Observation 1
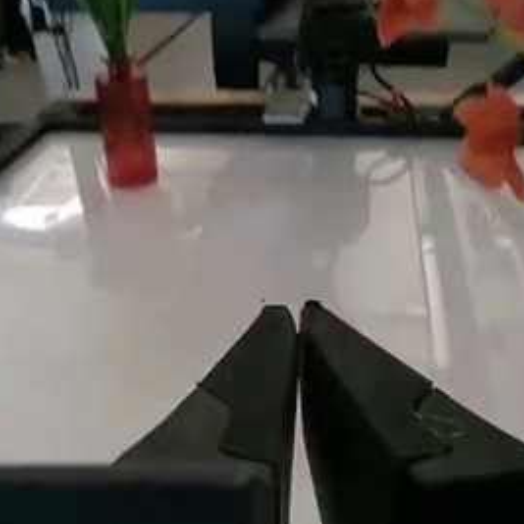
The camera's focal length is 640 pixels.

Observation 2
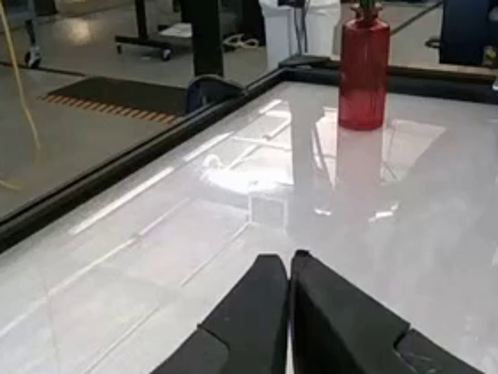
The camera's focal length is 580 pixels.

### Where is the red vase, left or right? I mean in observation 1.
left

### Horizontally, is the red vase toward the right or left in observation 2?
right

